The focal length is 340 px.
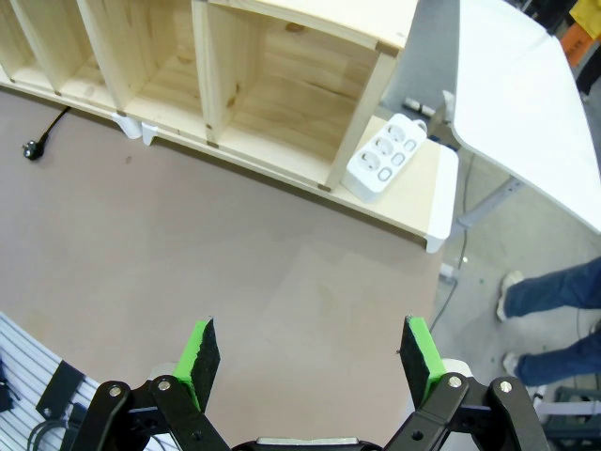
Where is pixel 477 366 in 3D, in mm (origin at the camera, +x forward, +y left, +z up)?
(1407, -854, -649)

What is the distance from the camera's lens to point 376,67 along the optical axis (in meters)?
0.291

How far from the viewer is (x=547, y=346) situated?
1510mm

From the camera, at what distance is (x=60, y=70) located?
0.491m

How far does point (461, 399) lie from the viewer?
3.21 inches

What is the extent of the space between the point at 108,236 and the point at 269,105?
348mm

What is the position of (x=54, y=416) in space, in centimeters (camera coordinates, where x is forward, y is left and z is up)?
(47.4, 48.7, -36.4)

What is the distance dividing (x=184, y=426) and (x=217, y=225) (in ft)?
1.556

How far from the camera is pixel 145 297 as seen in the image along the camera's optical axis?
47.6 cm

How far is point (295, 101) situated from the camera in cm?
56.2

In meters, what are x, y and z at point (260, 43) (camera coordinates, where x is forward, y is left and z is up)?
(0.483, 0.064, 0.301)

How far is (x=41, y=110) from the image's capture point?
56.5cm

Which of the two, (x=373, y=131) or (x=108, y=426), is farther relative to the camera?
(x=373, y=131)

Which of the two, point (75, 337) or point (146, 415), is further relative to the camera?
point (75, 337)

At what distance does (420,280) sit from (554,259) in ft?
6.053

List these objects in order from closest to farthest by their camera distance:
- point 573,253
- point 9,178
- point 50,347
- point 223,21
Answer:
1. point 223,21
2. point 50,347
3. point 9,178
4. point 573,253

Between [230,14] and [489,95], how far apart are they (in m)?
0.782

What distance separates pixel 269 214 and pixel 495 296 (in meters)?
1.520

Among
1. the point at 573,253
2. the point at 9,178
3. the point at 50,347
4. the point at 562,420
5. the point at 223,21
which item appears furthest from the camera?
the point at 573,253

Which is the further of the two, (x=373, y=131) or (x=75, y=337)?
(x=373, y=131)

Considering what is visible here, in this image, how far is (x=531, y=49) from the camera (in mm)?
1008

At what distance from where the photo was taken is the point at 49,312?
0.435 metres

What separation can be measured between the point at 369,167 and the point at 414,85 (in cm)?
186.4
